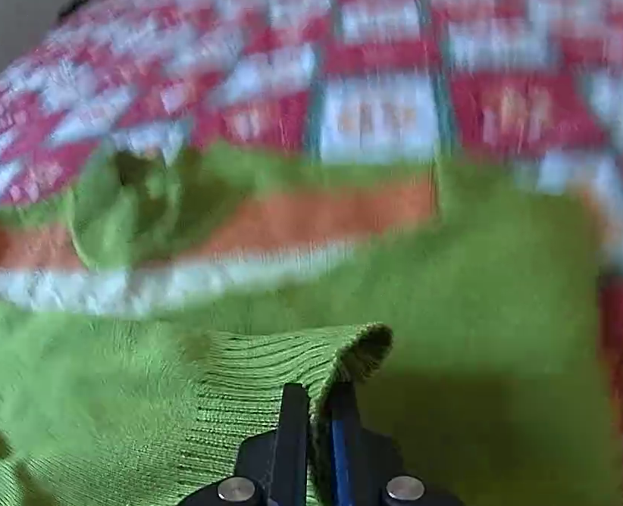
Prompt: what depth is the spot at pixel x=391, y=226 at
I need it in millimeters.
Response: 208mm.

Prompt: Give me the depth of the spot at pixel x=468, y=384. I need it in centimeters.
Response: 13.4cm.

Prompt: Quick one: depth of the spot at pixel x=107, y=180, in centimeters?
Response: 29.4cm.

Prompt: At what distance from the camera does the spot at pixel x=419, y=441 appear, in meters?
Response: 0.127m.

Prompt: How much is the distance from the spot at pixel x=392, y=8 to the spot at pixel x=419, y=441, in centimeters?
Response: 42.8cm.

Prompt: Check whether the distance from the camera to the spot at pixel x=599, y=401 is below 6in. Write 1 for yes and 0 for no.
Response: 1

